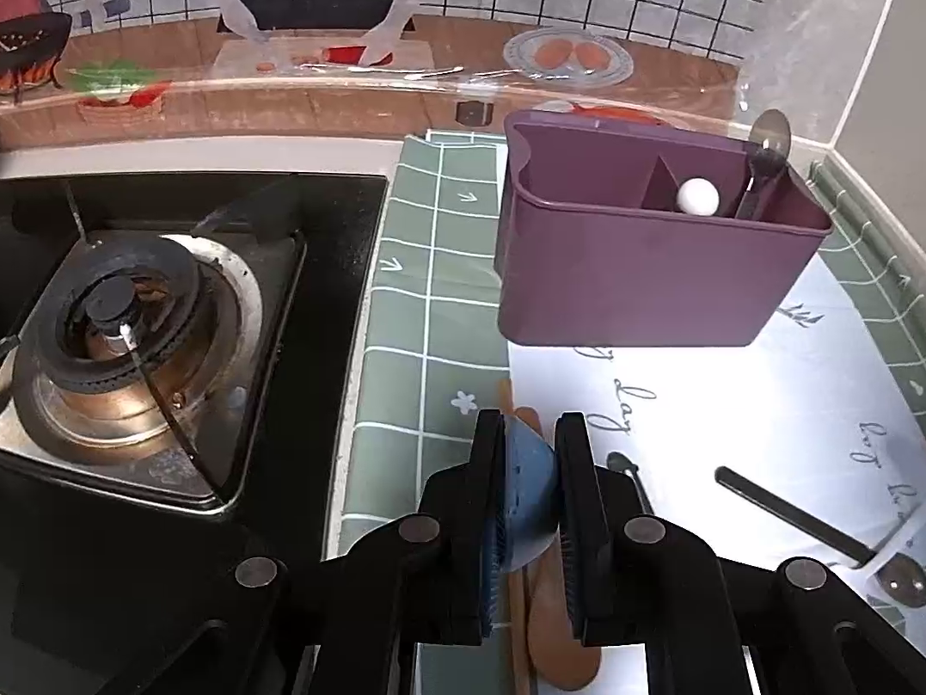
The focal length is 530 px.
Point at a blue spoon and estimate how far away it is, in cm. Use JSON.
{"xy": [526, 485], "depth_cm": 10.6}
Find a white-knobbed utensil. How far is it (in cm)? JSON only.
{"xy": [698, 199], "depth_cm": 25.0}
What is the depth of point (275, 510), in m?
0.206
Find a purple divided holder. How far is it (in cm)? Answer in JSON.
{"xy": [646, 257], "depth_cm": 26.6}
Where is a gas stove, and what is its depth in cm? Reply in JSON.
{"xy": [113, 343], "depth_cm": 21.8}
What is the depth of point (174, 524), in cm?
18.6
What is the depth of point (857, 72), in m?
0.452
